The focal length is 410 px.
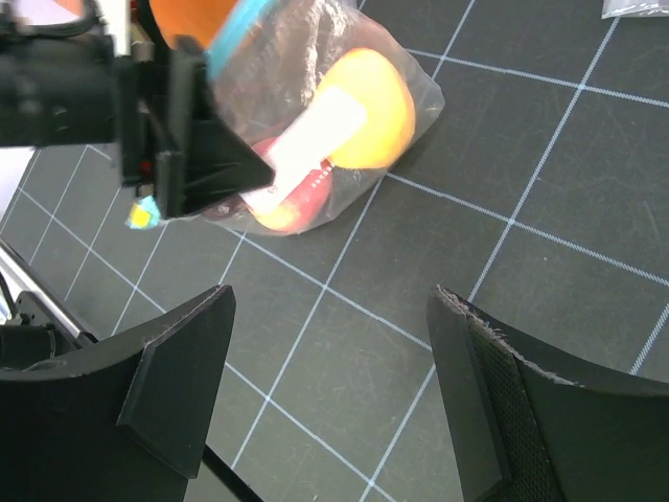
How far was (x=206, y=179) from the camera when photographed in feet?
0.806

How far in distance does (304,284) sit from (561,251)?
199 mm

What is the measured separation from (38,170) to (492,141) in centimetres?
61.7

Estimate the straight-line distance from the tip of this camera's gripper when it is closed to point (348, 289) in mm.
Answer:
188

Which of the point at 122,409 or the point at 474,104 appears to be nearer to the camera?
the point at 122,409

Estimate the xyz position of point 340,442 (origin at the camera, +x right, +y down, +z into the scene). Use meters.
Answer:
(0.003, 0.149, 0.315)

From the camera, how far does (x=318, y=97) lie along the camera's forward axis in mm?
279

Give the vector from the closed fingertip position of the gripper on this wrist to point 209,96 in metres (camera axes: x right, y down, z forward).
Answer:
(-0.061, -0.096, 0.057)

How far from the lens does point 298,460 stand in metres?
0.327

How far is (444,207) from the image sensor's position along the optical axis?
315 millimetres

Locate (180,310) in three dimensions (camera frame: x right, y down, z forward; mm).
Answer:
(-43, 17, 113)

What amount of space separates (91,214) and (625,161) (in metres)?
0.554

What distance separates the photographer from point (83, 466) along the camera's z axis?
6.7cm

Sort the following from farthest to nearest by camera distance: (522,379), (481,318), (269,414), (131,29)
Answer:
1. (269,414)
2. (131,29)
3. (481,318)
4. (522,379)

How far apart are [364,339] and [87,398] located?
27.0 cm

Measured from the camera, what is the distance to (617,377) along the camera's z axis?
0.078 metres

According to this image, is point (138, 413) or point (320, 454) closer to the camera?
point (138, 413)

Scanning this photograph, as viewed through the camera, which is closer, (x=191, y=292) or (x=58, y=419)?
(x=58, y=419)

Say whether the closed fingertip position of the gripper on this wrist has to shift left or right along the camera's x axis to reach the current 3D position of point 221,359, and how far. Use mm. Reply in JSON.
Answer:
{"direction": "left", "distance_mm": 35}

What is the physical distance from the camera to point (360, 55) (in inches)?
10.88

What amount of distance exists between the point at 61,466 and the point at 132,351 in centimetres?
2.3

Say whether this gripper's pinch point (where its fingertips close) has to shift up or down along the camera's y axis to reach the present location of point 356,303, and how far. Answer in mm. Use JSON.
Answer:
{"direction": "down", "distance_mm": 25}

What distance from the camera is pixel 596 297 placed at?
0.853 ft

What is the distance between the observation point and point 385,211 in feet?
1.101

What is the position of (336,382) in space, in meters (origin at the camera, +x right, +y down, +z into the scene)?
(0.000, 0.105, 0.326)

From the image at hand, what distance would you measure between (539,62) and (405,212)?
15.0cm

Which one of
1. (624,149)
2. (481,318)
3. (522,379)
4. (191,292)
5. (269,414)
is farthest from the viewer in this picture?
(191,292)
